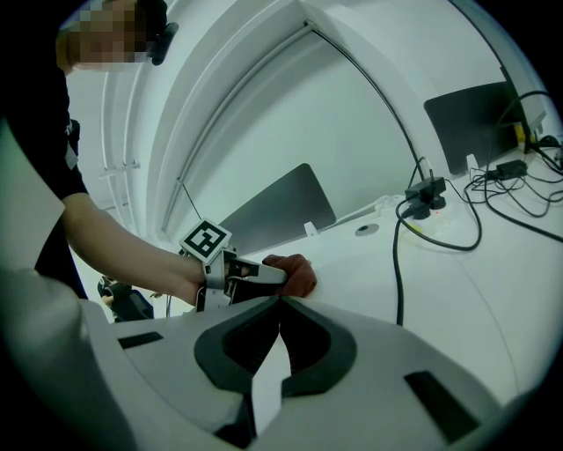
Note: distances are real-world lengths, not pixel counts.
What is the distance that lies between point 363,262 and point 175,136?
1.413 metres

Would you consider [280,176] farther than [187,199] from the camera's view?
No

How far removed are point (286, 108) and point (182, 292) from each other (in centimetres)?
87.4

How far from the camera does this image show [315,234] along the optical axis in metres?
0.494

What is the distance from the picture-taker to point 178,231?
1870mm

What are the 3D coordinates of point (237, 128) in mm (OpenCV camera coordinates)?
(-286, -673, 746)

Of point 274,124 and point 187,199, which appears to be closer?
point 274,124

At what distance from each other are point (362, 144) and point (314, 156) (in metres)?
0.244

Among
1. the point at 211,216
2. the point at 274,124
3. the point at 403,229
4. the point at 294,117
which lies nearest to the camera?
the point at 403,229

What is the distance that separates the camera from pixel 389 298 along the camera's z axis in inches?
5.24

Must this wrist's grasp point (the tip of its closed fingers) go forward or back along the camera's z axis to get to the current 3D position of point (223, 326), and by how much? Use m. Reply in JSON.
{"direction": "back", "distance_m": 0.049}

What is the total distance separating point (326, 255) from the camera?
1.077ft

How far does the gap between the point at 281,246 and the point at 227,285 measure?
41.2cm

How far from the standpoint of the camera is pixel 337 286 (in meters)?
0.211

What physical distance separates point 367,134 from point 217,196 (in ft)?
3.735

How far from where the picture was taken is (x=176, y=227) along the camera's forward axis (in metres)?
1.861

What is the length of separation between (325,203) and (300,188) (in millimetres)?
100

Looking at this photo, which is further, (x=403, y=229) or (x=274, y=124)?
(x=274, y=124)

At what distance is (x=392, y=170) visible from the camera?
48.4 cm

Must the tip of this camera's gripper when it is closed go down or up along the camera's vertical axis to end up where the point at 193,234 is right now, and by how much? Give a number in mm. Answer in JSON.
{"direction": "up", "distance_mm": 43}

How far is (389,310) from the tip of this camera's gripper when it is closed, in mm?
146

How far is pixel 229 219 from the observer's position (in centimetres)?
69.0

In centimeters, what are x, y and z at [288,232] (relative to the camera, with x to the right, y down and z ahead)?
(3.5, 1.9, 55.8)

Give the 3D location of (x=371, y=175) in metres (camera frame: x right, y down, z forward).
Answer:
(0.436, -0.254, 0.541)

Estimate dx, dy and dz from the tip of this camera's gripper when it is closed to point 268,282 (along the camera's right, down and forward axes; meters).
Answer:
(-0.013, 0.038, 0.109)

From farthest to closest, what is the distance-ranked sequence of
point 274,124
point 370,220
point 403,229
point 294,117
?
point 274,124 > point 294,117 > point 370,220 > point 403,229

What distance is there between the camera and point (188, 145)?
0.938 meters
